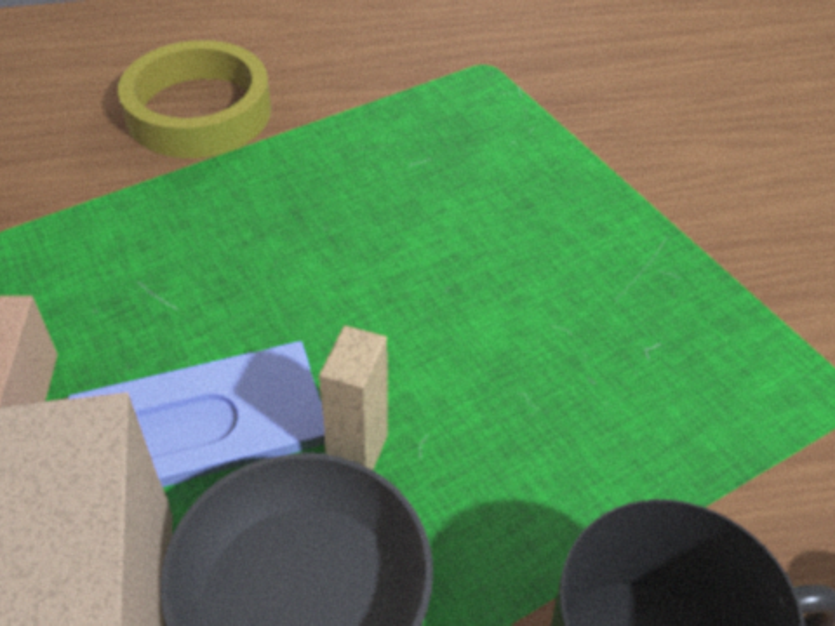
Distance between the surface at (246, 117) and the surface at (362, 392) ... 27.2 cm
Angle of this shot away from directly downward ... 41 deg
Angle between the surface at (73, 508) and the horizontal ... 0 deg
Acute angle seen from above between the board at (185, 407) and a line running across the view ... 18 deg
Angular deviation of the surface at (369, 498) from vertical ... 18 deg
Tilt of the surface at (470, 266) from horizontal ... 0 deg
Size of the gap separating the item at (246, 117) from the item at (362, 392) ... 22.6 cm
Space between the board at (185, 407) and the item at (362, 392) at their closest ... 0.5 cm
